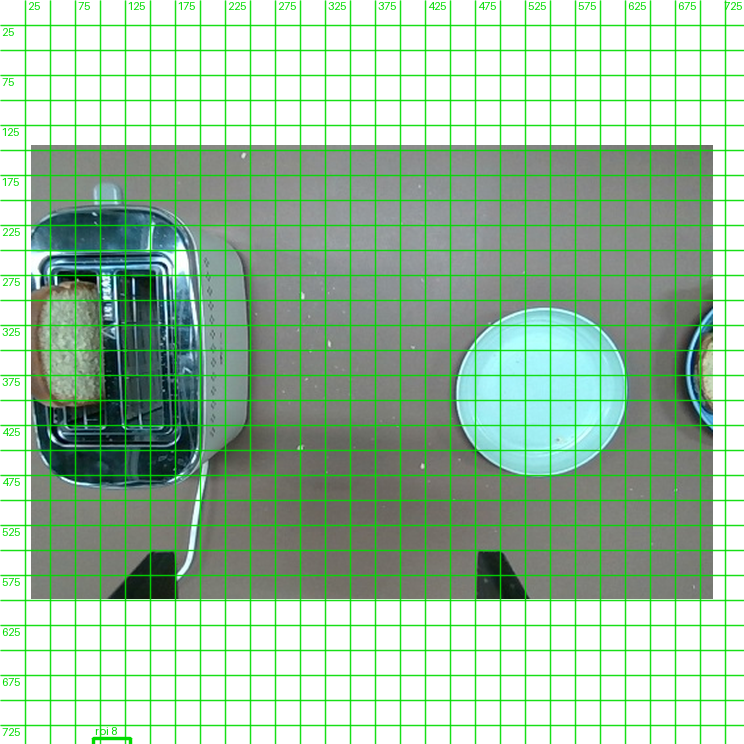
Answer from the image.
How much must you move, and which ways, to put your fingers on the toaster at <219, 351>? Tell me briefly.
It's 4.9 inches left, 2.0 inches up and 12.9 inches forward.
